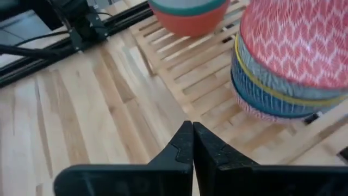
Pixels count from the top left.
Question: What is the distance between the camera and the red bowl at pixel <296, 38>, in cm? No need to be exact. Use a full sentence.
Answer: The camera is separated from the red bowl at pixel <296, 38> by 15 centimeters.

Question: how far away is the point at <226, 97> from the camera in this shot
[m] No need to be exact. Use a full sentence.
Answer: The point at <226, 97> sits 0.28 meters from the camera.

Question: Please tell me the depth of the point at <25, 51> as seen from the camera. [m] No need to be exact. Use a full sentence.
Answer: From where the picture was taken, the point at <25, 51> is about 0.54 meters away.

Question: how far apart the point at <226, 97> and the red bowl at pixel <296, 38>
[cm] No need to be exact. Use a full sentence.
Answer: The actual distance between the point at <226, 97> and the red bowl at pixel <296, 38> is close to 14 centimeters.

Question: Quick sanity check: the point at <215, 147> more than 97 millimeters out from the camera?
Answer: no

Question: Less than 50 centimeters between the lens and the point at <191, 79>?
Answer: yes

